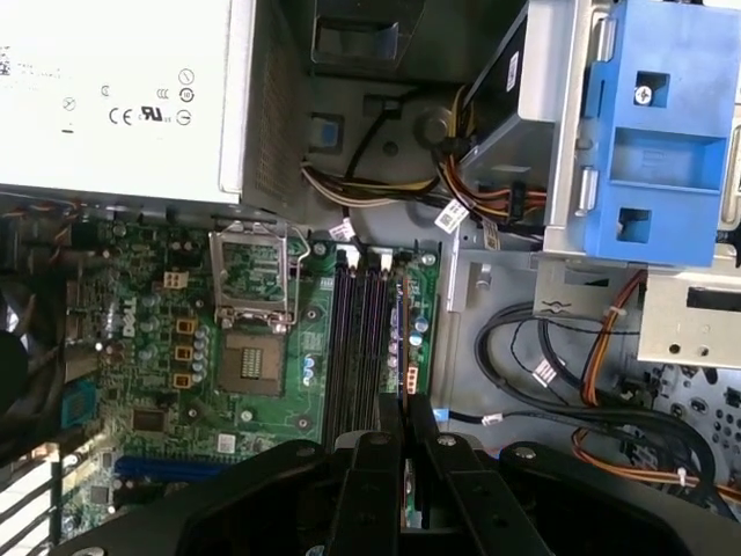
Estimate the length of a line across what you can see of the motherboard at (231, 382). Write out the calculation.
Real size ≈ 23.3 cm
Endpoints: (78, 379), (426, 388)
Size in the image = √((426 - 78)² + (388 - 379)²) = 348 px
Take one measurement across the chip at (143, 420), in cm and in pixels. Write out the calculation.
Real size ≈ 2.2 cm
Endpoints: (132, 420), (164, 420)
Size in the image = 164 - 132 = 32 px
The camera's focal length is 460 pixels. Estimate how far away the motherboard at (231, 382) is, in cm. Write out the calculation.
Depth = focal length × real size / size in the image = 460 × 23.3 / 348 = 30.8 cm
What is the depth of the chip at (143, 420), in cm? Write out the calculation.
Depth = focal length × real size / size in the image = 460 × 2.2 / 32 = 31.6 cm
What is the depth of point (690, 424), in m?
0.266
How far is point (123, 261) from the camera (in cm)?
30.1
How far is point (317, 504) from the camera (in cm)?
10.6
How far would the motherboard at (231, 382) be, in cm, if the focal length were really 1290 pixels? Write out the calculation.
Depth = focal length × real size / size in the image = 1290 × 23.3 / 348 = 86.4 cm
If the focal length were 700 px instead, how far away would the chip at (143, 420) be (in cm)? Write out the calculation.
Depth = focal length × real size / size in the image = 700 × 2.2 / 32 = 48.1 cm
